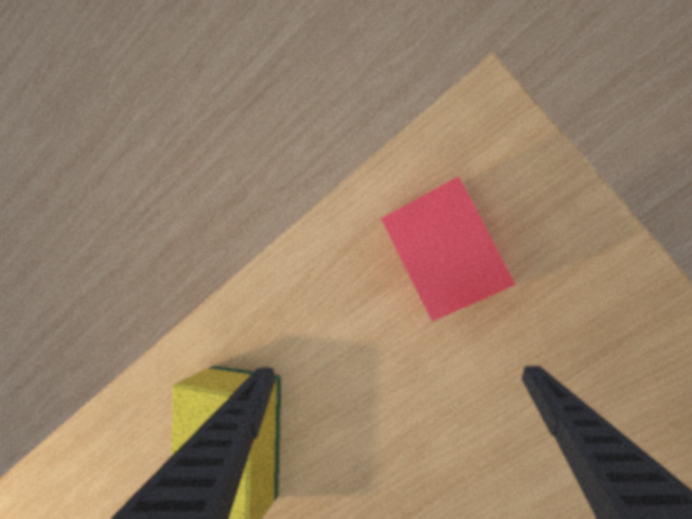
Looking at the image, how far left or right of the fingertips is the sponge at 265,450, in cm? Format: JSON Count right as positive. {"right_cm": -7.8}
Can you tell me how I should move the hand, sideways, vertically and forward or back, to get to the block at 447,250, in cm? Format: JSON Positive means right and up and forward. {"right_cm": 3.2, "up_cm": 0.8, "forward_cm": 8.2}
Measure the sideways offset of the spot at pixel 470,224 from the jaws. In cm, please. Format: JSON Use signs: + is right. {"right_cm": 4.4}
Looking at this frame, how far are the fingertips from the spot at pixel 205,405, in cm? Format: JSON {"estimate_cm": 16.1}
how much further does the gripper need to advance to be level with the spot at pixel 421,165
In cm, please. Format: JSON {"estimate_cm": 13.1}
